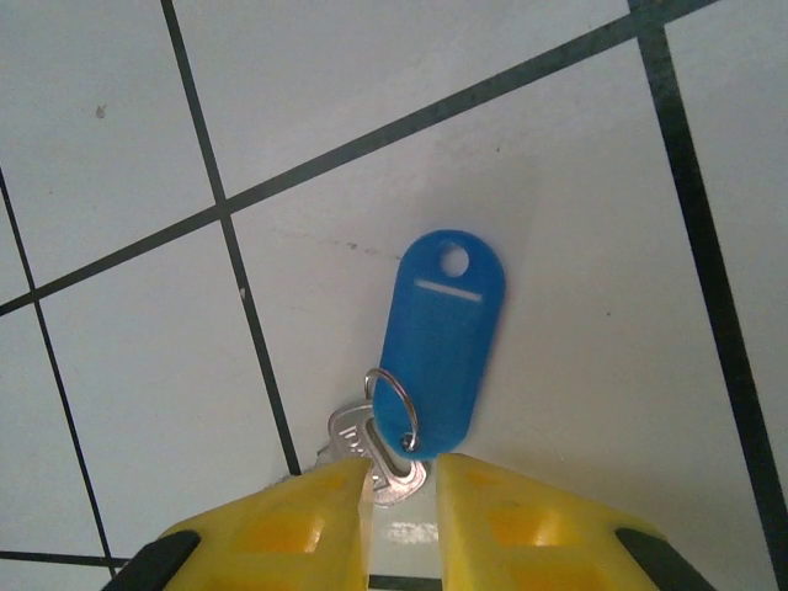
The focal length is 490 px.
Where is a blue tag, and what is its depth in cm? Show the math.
Pixel: (445, 310)
Edges: (415, 458), (460, 232)
Apparent size = √((460 − 415)² + (458 − 232)²) = 230 px
Physical size ≈ 4.9 cm
Distance from the camera = focal length × physical size ÷ apparent size = 490 × 4.9 ÷ 230 = 10.4 cm
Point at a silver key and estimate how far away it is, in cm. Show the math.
Pixel: (353, 437)
Edges: (330, 416), (401, 500)
Apparent size = √((401 − 330)² + (500 − 416)²) = 110 px
Physical size ≈ 2.6 cm
Distance from the camera = focal length × physical size ÷ apparent size = 490 × 2.6 ÷ 110 = 11.6 cm
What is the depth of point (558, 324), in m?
0.090
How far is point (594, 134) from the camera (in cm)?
8.3
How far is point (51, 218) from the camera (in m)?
0.161
